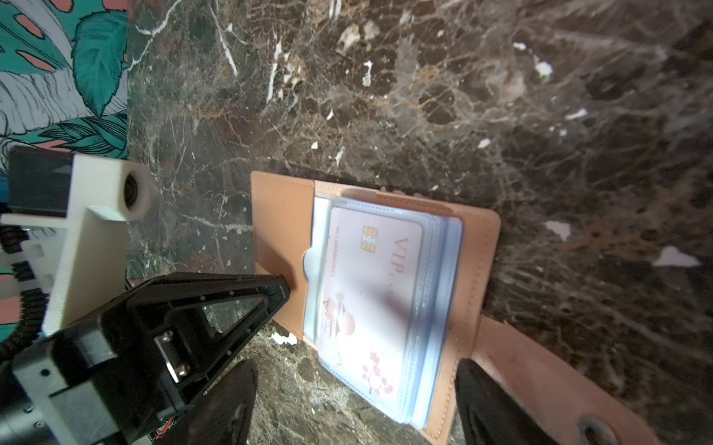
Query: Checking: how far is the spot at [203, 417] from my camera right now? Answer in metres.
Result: 0.065 metres or so.
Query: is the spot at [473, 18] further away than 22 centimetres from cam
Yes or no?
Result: No.
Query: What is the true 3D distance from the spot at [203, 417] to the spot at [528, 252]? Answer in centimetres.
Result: Roughly 11.6 centimetres in a straight line.
